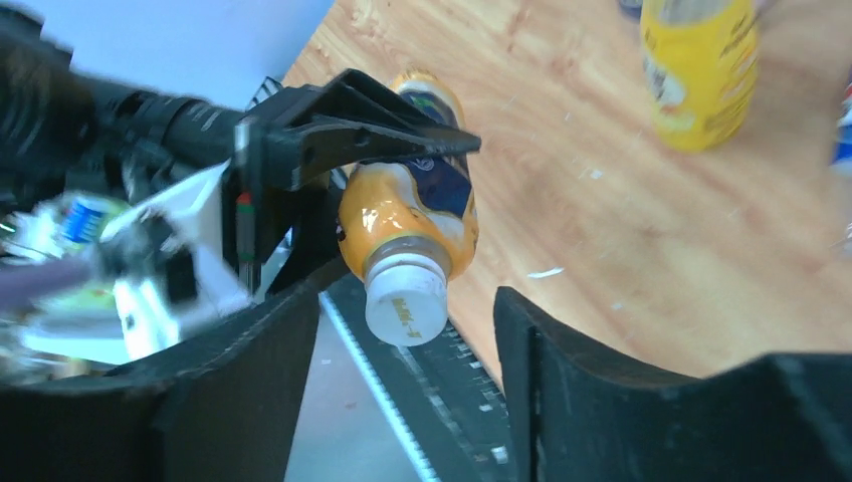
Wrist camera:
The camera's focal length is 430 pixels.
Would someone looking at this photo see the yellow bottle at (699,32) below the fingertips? No.
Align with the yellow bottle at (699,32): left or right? Right.
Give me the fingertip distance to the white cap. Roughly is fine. 5 millimeters.
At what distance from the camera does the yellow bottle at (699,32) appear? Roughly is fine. 232 millimeters.
